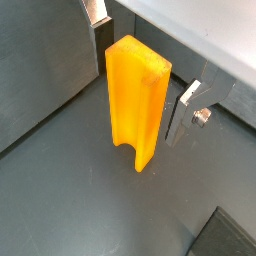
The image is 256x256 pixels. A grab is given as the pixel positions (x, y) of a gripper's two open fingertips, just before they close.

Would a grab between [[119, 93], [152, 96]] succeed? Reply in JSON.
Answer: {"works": false, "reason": "too_narrow"}

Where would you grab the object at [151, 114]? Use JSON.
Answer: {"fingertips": [[101, 71], [180, 122]]}

